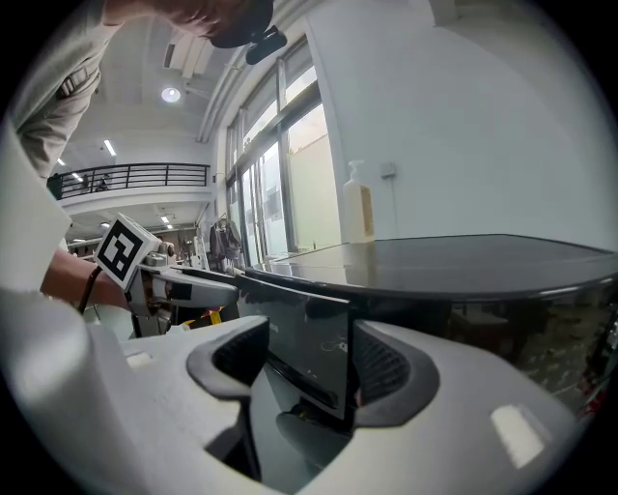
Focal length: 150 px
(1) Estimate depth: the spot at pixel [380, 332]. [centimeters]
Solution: 6.9 centimeters
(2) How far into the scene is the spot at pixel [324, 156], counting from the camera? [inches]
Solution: 53.6 inches
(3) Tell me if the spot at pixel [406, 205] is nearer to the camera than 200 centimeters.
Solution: Yep
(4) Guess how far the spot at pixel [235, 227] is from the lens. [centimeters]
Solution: 288.7 centimeters
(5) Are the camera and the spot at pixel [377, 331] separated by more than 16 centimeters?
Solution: Nope
